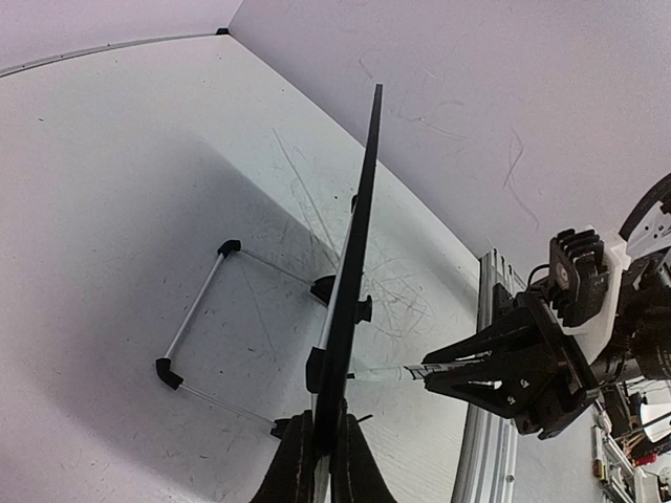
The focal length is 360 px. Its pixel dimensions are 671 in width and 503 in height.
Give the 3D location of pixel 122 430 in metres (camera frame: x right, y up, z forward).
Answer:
(-0.139, -0.126, 0.193)

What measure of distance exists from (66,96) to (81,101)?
0.79 inches

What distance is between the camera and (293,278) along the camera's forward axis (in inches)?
14.56

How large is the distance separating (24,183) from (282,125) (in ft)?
1.265

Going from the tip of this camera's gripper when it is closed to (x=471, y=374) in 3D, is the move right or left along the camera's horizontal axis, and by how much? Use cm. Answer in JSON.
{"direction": "right", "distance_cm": 9.0}

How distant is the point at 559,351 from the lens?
19.2 cm

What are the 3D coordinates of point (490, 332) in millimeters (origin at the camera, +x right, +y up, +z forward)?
(110, -59, 218)

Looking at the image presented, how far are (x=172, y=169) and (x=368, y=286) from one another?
267 millimetres

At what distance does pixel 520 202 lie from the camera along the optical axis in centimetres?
63.0

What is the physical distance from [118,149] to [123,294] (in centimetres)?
16.9

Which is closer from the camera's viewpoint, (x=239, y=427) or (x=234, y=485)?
(x=234, y=485)

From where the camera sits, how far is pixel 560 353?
0.191 meters

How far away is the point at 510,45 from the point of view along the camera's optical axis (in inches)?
19.66

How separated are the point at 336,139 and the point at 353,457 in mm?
594

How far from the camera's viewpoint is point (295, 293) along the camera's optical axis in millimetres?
360

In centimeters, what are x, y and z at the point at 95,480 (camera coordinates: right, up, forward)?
(-14.8, -15.1, 16.1)

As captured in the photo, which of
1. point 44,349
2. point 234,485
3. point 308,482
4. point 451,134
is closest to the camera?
point 308,482

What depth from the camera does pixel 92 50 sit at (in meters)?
0.391

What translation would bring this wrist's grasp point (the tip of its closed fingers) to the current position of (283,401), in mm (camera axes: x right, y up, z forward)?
(-37, -81, 187)

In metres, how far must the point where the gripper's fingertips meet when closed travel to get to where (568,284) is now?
0.153

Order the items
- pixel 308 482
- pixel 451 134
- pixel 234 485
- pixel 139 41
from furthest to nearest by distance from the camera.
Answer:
1. pixel 451 134
2. pixel 139 41
3. pixel 234 485
4. pixel 308 482

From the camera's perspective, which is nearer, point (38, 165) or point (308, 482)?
point (308, 482)

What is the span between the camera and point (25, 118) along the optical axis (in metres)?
0.264

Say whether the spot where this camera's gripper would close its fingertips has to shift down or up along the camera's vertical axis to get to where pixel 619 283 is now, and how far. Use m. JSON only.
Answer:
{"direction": "up", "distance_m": 0.031}

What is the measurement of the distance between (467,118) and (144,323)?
60.6 centimetres

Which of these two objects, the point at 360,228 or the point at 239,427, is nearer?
the point at 360,228

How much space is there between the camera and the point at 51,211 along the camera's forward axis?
24.3 centimetres
